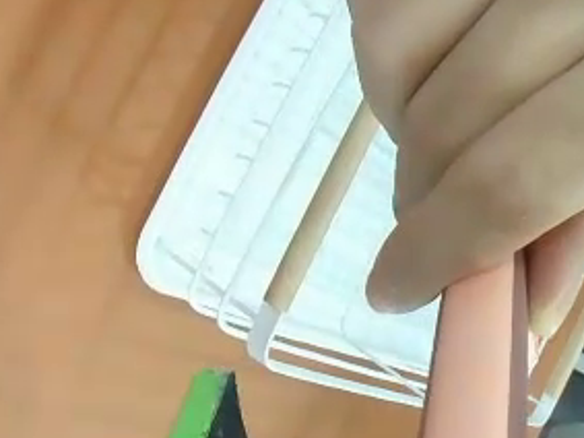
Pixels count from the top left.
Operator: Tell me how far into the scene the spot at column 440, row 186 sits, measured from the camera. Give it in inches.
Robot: 6.1
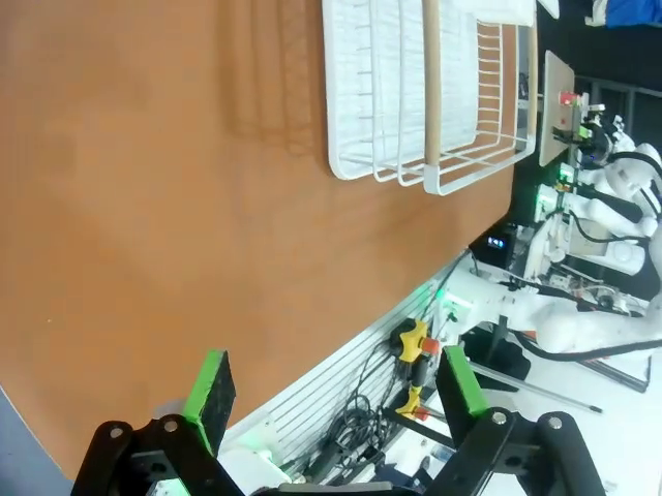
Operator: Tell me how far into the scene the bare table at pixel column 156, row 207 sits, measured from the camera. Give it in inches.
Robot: 11.0
